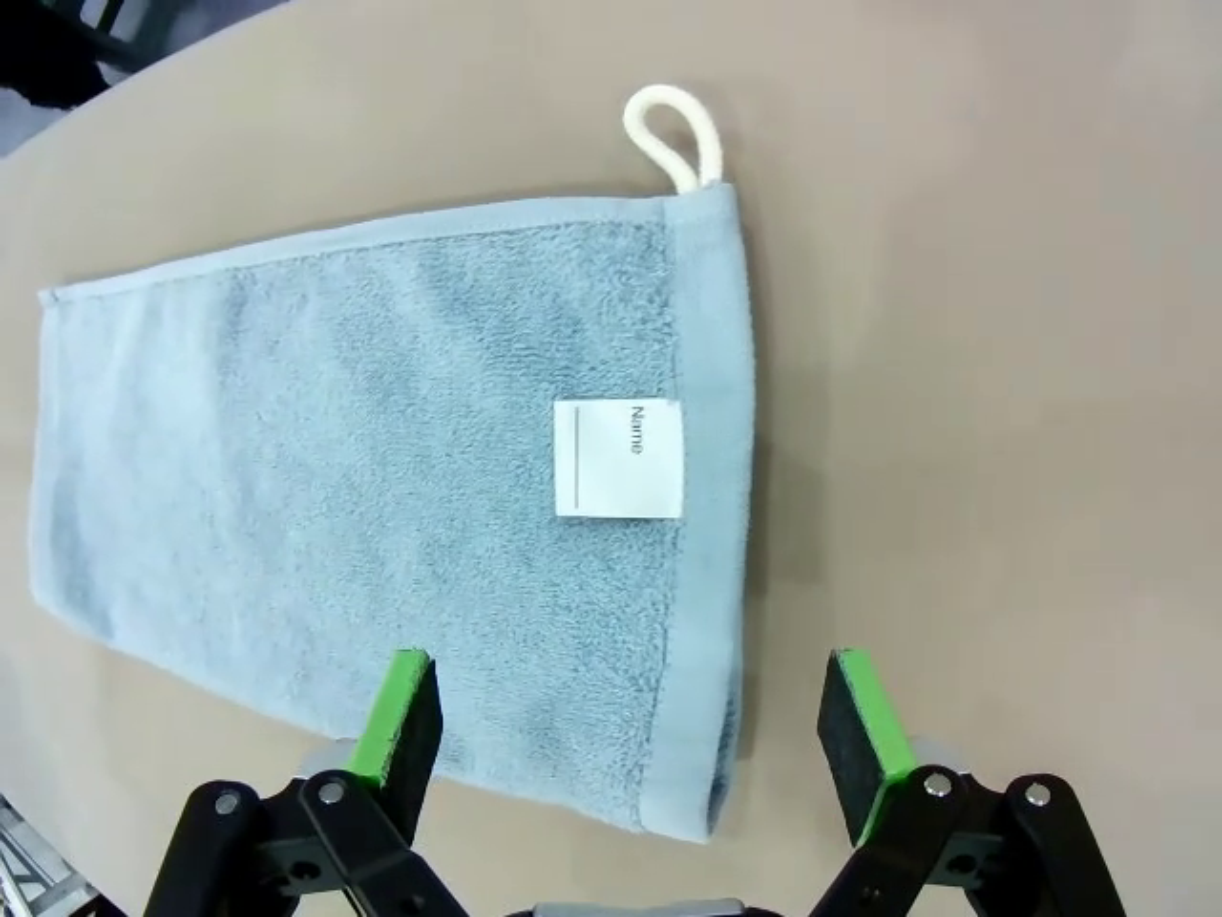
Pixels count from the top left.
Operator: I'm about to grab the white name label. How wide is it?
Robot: 35 millimetres
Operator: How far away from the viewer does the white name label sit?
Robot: 185 millimetres
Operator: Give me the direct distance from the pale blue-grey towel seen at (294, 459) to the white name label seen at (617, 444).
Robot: 117 millimetres
